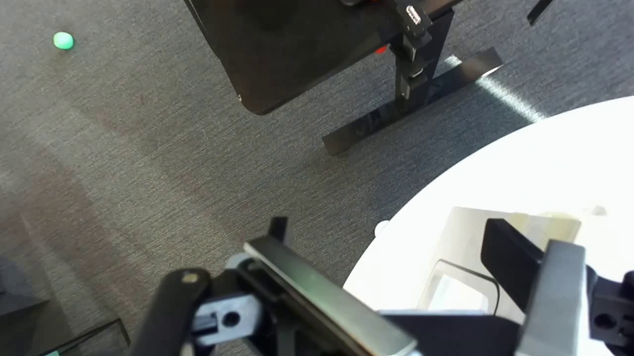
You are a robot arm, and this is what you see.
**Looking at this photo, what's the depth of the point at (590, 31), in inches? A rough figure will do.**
Roughly 46 inches

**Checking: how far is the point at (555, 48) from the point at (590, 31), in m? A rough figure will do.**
Roughly 0.11 meters

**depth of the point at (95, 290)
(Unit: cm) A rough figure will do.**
Roughly 151 centimeters

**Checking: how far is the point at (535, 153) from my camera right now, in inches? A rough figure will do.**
Roughly 19 inches

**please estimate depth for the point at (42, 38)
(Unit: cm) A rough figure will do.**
Roughly 160 centimeters

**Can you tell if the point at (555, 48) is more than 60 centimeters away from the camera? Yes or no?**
Yes

